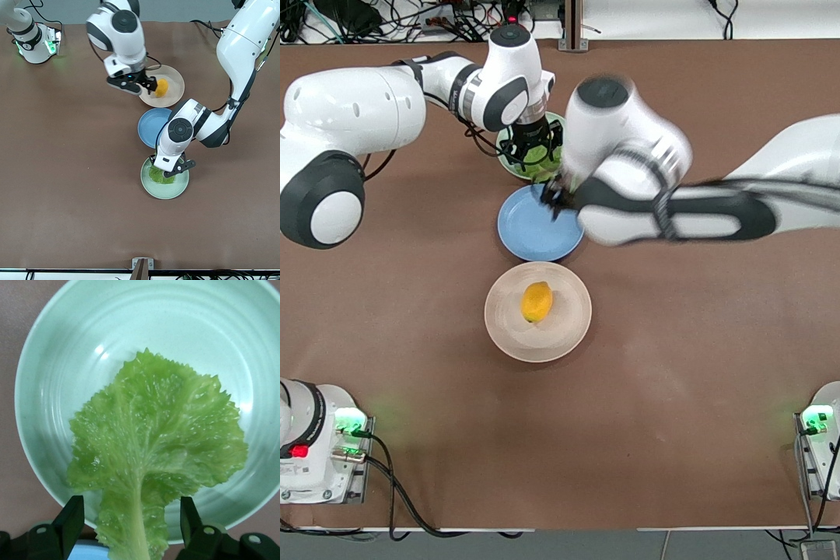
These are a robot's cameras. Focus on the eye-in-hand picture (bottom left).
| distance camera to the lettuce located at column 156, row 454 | 0.153 m |
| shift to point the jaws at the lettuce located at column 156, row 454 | right by 0.017 m, up by 0.045 m |
